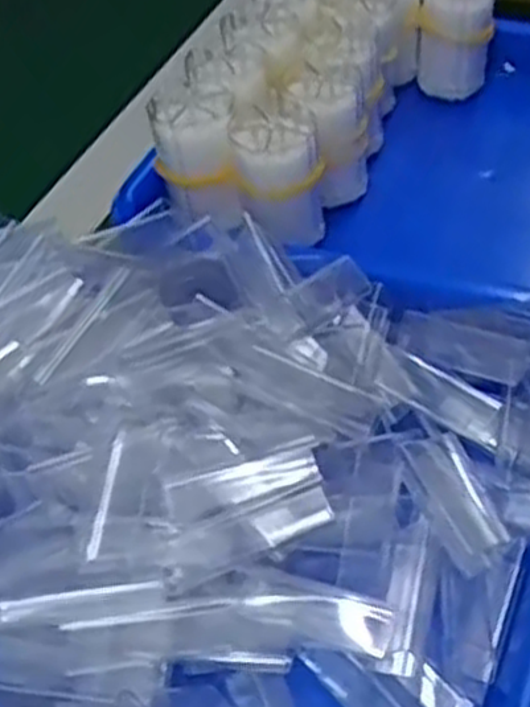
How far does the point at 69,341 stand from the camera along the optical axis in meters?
0.39

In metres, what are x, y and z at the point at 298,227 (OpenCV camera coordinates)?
(0.017, -0.061, 0.486)

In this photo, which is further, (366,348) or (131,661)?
(366,348)

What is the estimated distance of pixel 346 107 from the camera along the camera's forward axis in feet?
1.58

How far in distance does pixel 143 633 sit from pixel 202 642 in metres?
0.02

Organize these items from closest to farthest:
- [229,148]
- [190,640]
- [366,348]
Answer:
[190,640]
[366,348]
[229,148]

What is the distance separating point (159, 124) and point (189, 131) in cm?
1.5

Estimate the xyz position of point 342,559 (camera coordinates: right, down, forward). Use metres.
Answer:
(0.029, 0.077, 0.355)

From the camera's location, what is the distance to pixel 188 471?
36.4 centimetres

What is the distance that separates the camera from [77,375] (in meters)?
0.38

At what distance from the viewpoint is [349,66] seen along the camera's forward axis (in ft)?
1.62

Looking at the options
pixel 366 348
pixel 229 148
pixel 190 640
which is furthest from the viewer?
pixel 229 148

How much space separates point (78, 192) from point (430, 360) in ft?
0.93

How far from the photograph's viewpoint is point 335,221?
1.701ft

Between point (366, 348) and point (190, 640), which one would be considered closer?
point (190, 640)

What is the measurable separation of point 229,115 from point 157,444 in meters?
0.18

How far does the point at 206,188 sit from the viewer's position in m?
0.49

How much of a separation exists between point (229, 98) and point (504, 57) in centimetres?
22.1

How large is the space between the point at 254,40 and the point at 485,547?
30.0 centimetres

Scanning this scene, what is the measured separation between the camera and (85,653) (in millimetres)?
337

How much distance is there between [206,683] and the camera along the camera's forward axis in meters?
0.33

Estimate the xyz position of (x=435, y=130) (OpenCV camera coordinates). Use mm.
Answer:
(103, -133, 587)
